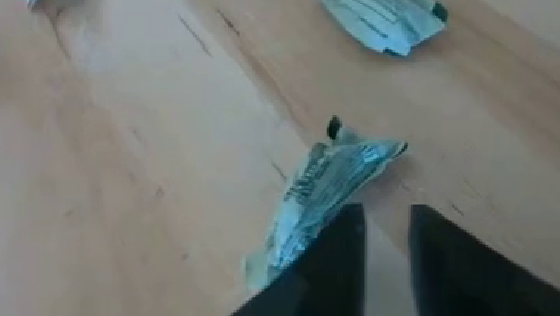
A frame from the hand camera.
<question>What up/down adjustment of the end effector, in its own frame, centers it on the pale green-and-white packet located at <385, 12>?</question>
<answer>up: 4.3 cm</answer>
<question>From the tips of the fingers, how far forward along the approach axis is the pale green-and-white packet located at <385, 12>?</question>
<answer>5.3 cm</answer>
